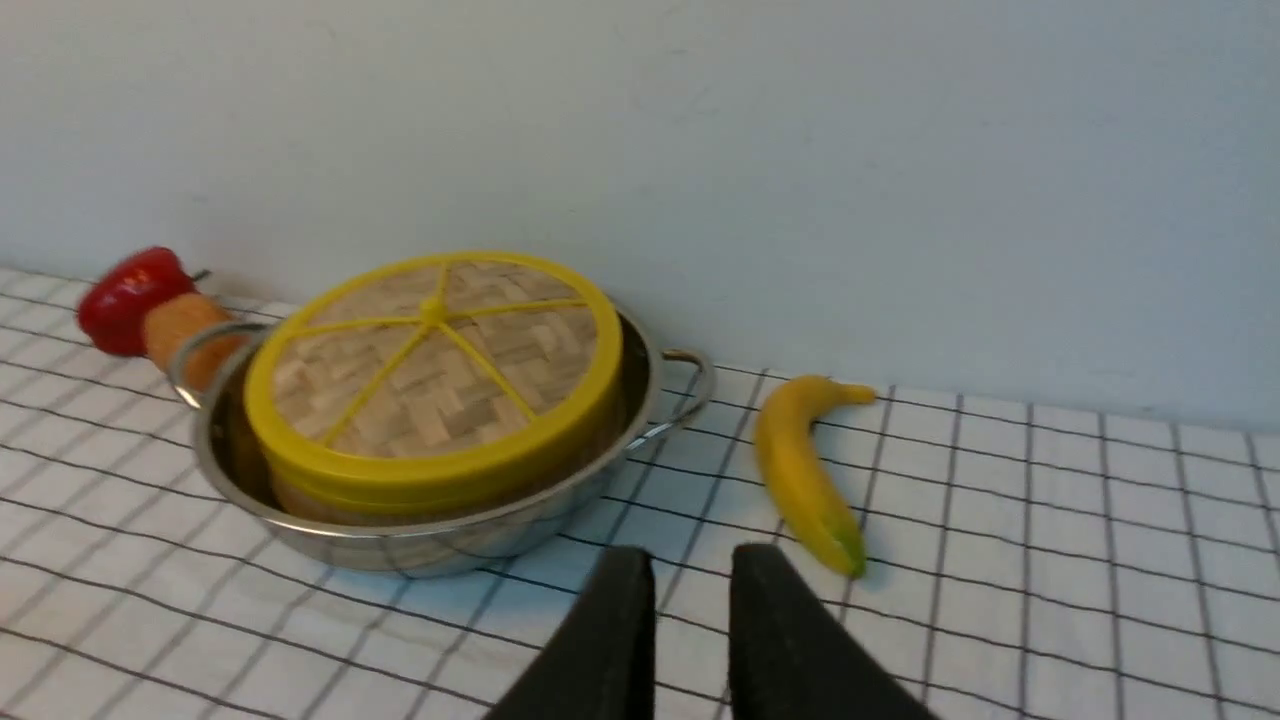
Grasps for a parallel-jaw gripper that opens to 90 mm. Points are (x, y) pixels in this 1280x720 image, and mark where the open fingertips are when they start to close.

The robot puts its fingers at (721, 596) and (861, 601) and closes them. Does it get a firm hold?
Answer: No

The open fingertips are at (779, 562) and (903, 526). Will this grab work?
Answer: No

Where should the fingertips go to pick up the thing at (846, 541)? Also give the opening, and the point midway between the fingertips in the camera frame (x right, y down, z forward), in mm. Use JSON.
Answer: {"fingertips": [[737, 456], [831, 467]], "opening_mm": 62, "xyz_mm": [82, 56, 596]}

